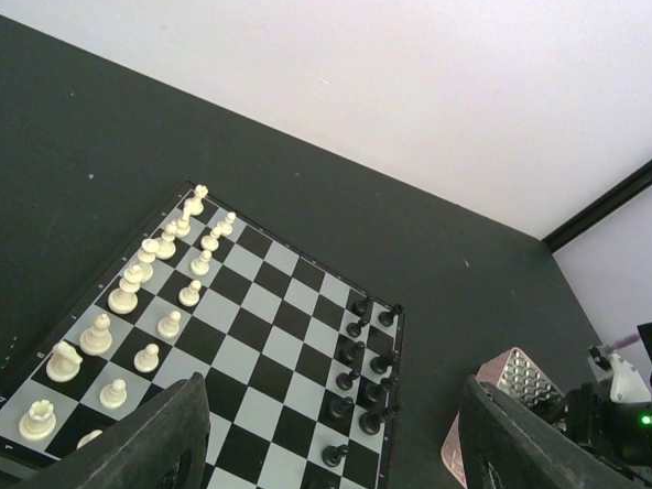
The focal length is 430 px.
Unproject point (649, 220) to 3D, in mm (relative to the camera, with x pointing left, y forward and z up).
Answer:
(-603, 787, 44)

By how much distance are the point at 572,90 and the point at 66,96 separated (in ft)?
2.231

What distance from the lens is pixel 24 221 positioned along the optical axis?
1.099 ft

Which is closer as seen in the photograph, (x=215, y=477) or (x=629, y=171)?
(x=215, y=477)

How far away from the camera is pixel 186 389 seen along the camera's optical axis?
0.084 meters

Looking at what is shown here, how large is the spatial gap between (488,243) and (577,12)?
360 millimetres

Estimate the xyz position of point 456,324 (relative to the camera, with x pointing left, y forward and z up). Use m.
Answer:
(-0.168, 0.551, -0.103)

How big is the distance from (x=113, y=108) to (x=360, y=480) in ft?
1.440

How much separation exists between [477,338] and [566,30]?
0.432 metres

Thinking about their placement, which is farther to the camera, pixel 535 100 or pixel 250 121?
pixel 535 100

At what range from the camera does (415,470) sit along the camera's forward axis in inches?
15.03

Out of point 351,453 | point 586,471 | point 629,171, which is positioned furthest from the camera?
point 629,171

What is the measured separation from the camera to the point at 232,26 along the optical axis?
1.722 feet

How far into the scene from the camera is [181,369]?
311 millimetres

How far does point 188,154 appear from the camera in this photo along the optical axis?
0.483m

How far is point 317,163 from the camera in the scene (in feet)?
2.017

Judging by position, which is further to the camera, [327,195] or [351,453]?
[327,195]

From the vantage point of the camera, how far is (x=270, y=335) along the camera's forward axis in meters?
0.371

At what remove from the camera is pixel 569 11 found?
55.9 centimetres

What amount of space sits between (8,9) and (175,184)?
28.1cm

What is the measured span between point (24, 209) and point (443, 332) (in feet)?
1.459

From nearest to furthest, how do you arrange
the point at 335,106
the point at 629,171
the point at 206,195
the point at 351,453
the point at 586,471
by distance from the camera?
the point at 586,471, the point at 351,453, the point at 206,195, the point at 335,106, the point at 629,171

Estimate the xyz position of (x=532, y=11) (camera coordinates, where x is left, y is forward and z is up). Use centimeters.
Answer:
(-26.6, 55.3, 30.0)
